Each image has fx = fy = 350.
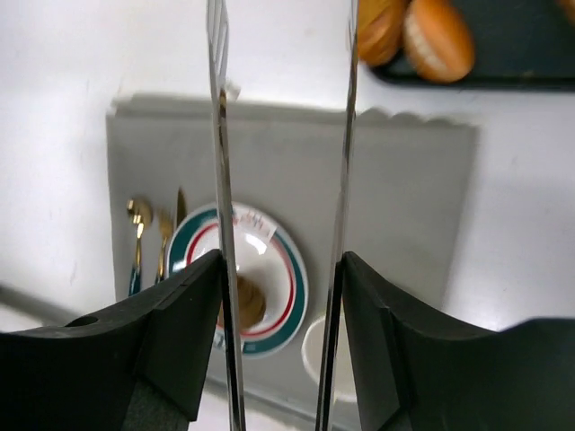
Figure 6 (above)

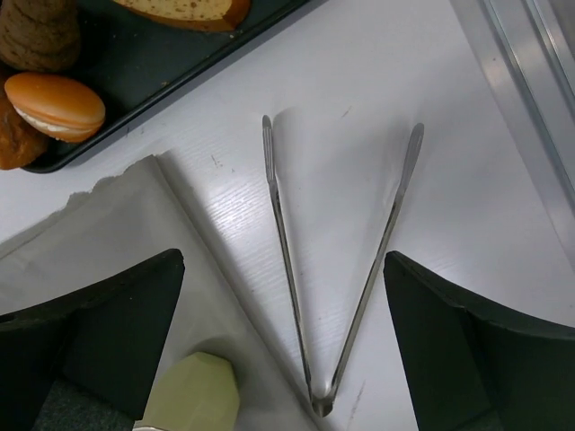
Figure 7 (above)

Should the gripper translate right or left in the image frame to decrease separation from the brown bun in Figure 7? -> left
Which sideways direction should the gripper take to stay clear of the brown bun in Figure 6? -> left
